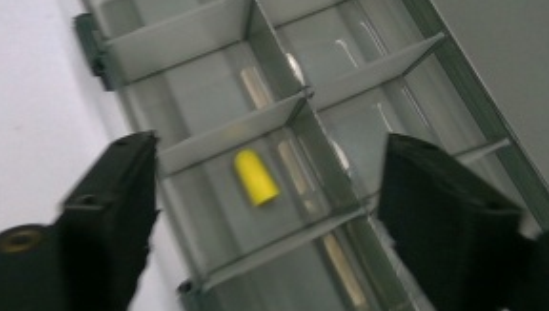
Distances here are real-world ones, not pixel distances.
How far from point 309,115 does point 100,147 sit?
9.7cm

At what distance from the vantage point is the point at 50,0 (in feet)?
0.635

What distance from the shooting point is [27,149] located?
0.586 feet

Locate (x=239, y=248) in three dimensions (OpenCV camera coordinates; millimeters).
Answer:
(-16, 40, 183)

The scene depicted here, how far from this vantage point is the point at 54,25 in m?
0.192

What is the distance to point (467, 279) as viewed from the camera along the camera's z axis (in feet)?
0.251

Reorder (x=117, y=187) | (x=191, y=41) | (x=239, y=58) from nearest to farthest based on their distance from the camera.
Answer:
(x=117, y=187), (x=191, y=41), (x=239, y=58)

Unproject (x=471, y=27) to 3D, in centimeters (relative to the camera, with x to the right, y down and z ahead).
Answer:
(10.0, -6.6, 22.0)

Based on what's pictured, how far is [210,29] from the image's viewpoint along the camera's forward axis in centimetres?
17.7

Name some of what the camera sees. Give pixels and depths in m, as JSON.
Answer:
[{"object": "lid", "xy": [511, 44], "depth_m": 0.221}, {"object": "yellow plug", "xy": [256, 178], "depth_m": 0.177}]

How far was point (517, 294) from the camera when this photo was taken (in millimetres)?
74

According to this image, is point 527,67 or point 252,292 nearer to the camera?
point 252,292

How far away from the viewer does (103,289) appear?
2.66 inches

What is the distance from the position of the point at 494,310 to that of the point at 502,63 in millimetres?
174

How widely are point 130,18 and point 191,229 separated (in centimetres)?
10.8

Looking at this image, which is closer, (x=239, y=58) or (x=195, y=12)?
(x=195, y=12)

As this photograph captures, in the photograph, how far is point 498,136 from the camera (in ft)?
0.557

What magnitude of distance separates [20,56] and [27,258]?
168 millimetres
